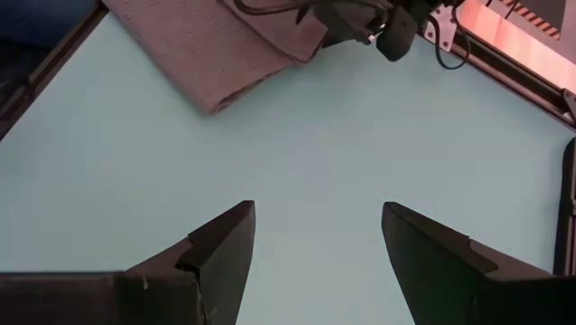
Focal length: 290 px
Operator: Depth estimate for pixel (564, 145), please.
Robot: 0.585 meters.
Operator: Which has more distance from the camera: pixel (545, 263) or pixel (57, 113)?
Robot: Pixel (545, 263).
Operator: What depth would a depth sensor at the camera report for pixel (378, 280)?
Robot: 0.397 meters.
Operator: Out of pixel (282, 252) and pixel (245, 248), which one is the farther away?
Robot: Pixel (282, 252).
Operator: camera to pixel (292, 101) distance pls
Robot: 0.440 meters.
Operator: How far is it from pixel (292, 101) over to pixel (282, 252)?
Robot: 0.216 meters.
